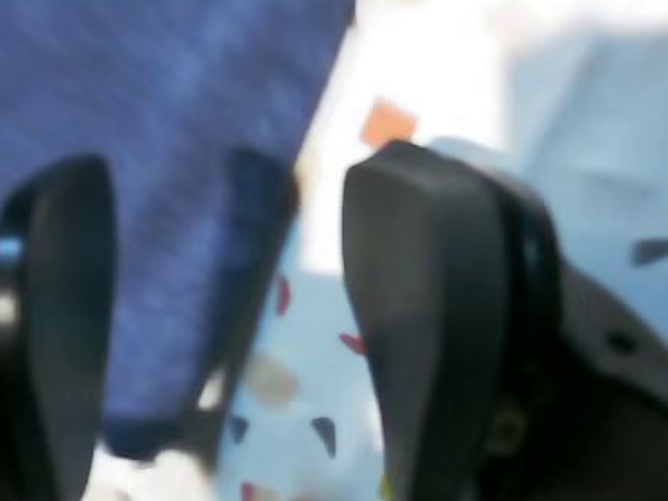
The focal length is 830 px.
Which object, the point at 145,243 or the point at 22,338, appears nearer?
the point at 22,338

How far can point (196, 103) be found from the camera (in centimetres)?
16.3

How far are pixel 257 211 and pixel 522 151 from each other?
53 millimetres

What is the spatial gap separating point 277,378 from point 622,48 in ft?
0.29

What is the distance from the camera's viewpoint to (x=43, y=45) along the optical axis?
7.19 inches

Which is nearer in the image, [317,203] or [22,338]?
[22,338]

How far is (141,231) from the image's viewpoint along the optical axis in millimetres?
178

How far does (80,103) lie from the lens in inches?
7.09

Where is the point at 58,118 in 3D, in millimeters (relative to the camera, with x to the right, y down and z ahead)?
(-62, -30, 185)

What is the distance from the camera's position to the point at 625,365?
0.265 feet

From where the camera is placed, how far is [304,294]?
0.520 feet

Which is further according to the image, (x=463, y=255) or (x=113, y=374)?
(x=113, y=374)

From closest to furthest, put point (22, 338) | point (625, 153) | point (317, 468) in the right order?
point (22, 338) < point (625, 153) < point (317, 468)

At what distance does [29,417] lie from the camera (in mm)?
85

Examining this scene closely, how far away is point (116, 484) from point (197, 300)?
0.196ft

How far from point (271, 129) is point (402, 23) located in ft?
0.10

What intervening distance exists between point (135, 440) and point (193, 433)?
2.0 cm

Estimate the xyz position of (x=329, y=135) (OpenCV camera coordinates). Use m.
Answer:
(-0.001, -0.020, 0.149)

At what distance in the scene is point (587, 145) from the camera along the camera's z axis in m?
0.13

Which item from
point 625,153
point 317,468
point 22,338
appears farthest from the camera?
point 317,468

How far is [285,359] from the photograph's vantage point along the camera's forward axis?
164mm

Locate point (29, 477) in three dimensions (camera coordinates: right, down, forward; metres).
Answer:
(-0.034, 0.025, 0.090)

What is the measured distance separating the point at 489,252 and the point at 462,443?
0.066 feet
